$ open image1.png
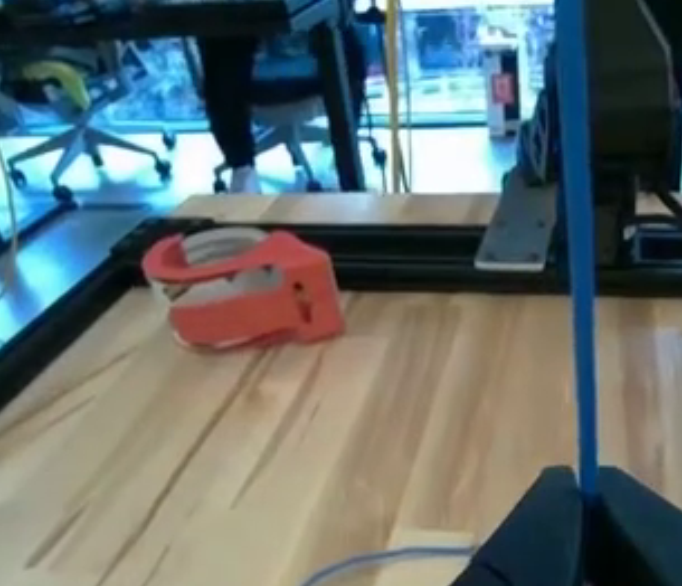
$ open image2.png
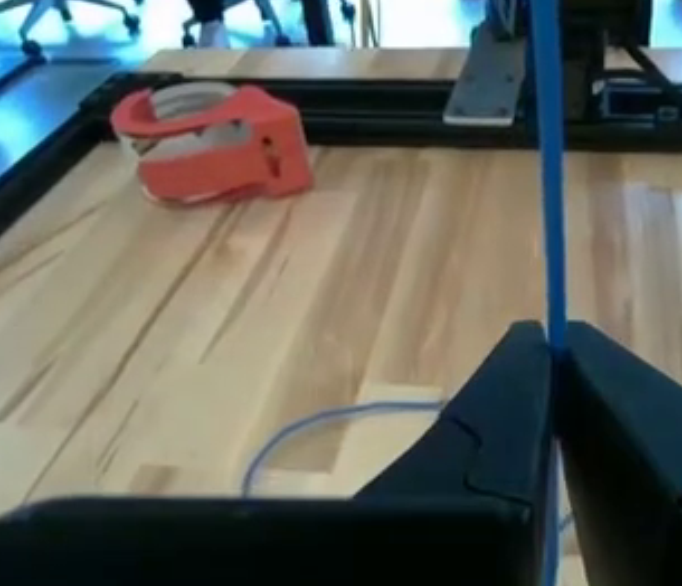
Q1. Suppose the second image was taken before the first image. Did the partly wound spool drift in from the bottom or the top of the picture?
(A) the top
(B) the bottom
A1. A

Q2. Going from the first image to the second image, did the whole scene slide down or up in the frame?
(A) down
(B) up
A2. B

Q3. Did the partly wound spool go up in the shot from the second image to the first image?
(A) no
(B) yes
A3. A

